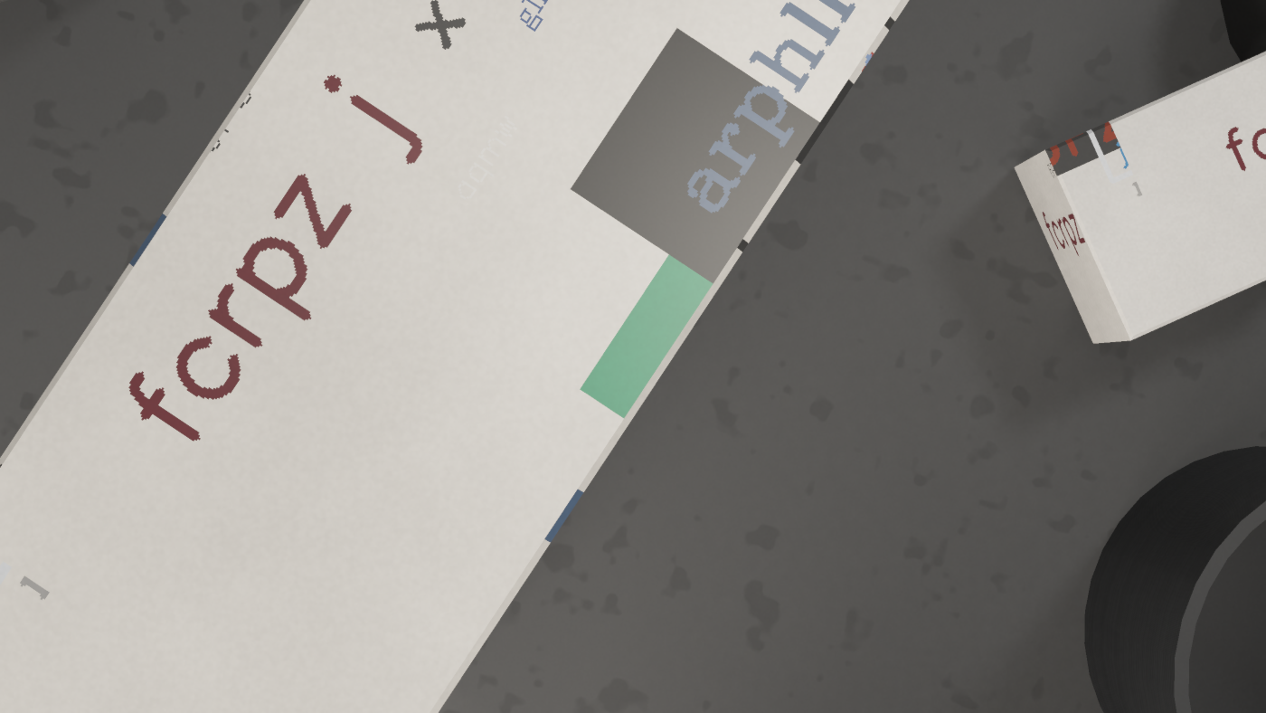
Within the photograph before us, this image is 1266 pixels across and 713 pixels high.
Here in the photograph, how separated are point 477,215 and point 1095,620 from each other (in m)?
0.314

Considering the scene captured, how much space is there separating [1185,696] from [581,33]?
0.839ft

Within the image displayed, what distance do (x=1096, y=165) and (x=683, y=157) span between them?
0.878 ft

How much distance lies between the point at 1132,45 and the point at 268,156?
1.106 ft

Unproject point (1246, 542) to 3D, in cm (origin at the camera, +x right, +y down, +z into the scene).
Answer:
(15.0, 4.6, 52.3)

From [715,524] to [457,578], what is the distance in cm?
29.2

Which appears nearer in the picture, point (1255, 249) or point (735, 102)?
point (735, 102)

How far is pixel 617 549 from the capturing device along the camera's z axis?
1.729ft

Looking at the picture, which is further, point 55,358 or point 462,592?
point 55,358

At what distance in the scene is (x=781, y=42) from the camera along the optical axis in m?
0.239

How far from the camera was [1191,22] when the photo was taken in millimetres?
528

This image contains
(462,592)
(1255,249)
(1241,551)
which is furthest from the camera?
(1241,551)

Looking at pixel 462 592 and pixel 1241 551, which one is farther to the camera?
pixel 1241 551

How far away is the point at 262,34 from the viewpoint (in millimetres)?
529

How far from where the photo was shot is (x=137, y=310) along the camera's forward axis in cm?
23.9

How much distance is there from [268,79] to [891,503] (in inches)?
12.35

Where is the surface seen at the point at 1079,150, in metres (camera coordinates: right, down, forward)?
(0.102, -0.047, 0.486)

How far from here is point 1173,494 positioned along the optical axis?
1.655 ft

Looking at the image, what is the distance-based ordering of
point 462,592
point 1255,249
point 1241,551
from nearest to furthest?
point 462,592 → point 1255,249 → point 1241,551

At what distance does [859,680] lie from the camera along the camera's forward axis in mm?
527

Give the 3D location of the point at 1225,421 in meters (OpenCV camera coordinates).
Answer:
(0.147, 0.016, 0.527)

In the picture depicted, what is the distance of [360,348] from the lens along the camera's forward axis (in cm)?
23.9

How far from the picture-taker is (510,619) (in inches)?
20.74
